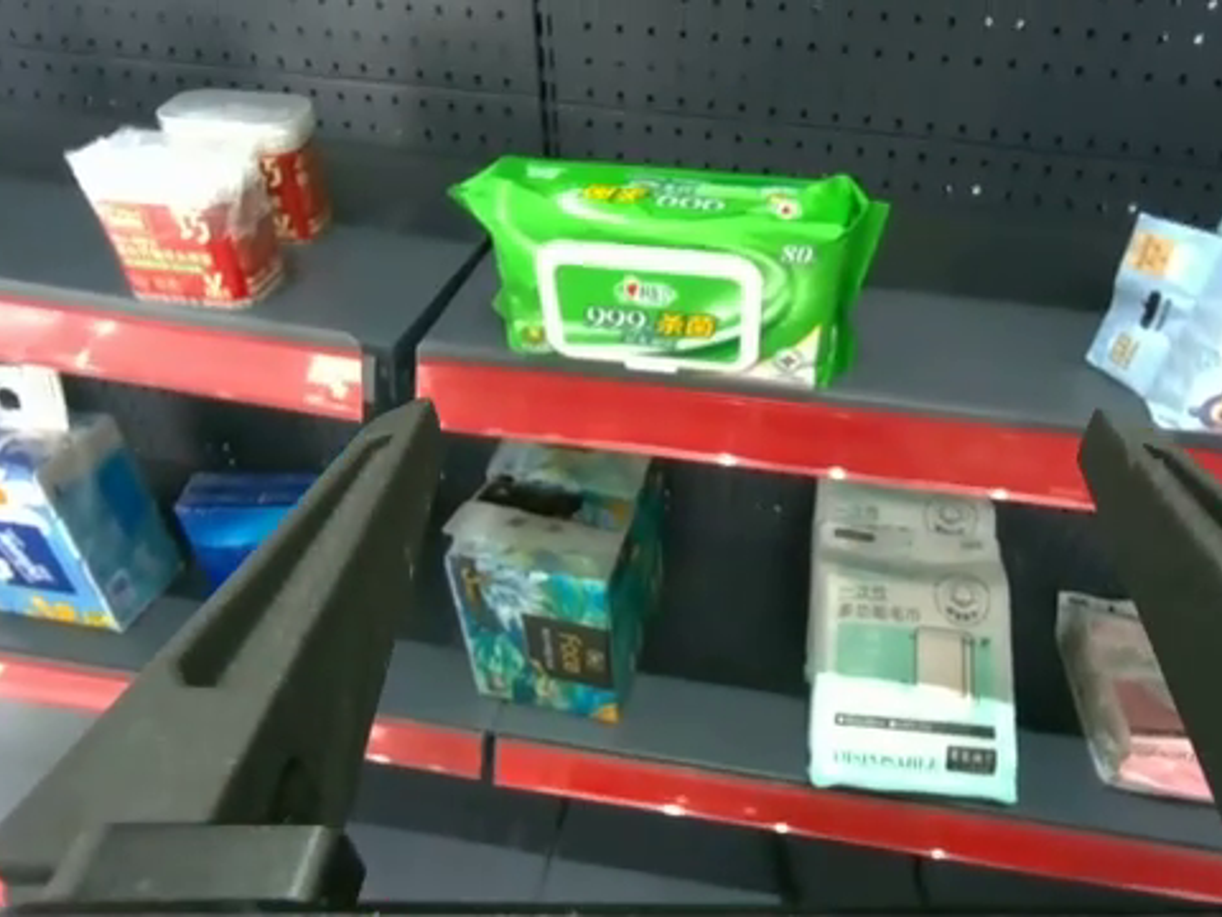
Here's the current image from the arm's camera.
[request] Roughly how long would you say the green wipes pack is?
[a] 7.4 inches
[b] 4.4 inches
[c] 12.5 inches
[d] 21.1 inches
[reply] a
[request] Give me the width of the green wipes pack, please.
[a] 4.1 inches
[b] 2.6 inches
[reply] a
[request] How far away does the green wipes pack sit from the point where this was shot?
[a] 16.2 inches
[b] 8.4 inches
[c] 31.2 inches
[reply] a
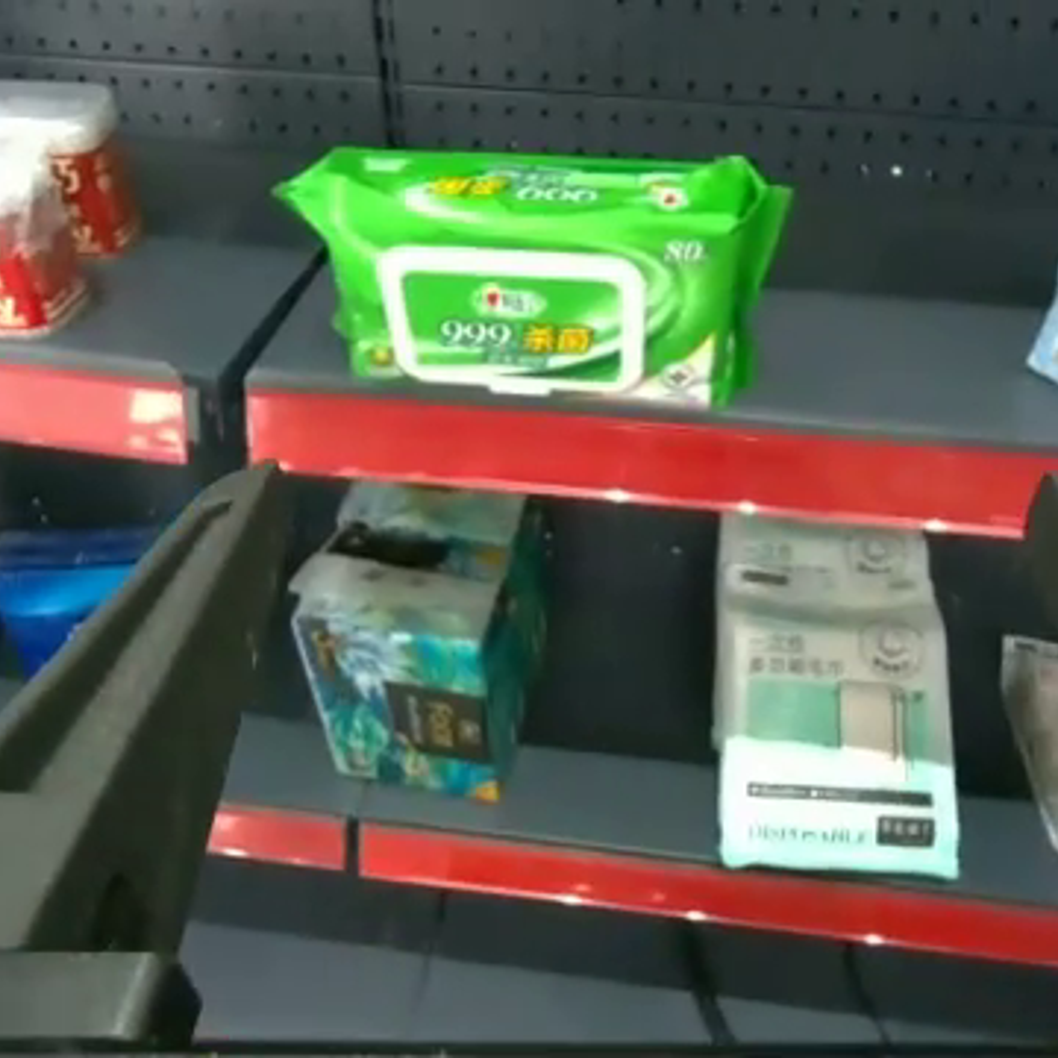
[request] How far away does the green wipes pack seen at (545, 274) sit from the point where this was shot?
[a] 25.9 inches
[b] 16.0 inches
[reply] b
